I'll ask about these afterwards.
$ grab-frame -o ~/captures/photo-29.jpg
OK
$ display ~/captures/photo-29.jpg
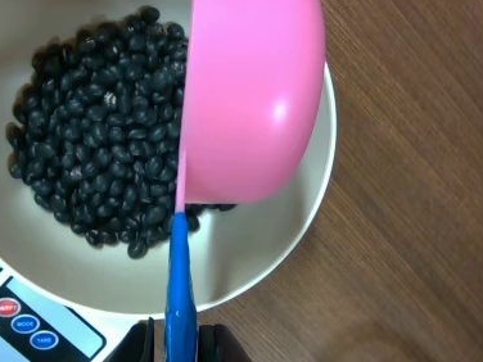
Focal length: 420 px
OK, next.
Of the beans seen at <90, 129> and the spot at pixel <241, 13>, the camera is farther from the beans seen at <90, 129>.
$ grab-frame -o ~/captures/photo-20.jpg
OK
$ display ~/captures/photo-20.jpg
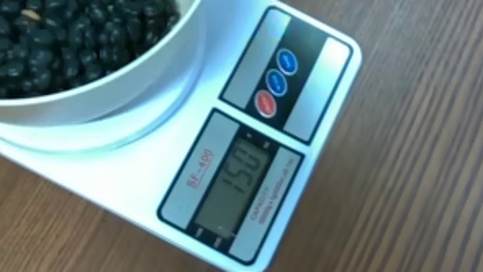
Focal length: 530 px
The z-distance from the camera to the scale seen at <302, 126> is 30cm.
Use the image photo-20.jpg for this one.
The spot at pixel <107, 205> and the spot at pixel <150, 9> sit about 10cm from each other.
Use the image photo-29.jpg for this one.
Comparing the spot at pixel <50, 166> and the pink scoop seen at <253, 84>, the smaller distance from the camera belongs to the pink scoop seen at <253, 84>.
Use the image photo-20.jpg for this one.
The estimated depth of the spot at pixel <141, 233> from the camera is 28cm.
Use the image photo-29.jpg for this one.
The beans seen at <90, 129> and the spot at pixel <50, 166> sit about 3cm from each other.
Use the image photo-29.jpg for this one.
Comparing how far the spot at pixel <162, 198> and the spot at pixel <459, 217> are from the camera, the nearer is the spot at pixel <162, 198>.
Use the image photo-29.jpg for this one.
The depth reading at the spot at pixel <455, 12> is 36cm.
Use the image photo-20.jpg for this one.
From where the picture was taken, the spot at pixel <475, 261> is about 30cm away.
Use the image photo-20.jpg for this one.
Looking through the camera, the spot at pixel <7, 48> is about 25cm away.
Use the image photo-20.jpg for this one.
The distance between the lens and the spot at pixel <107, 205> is 27cm.
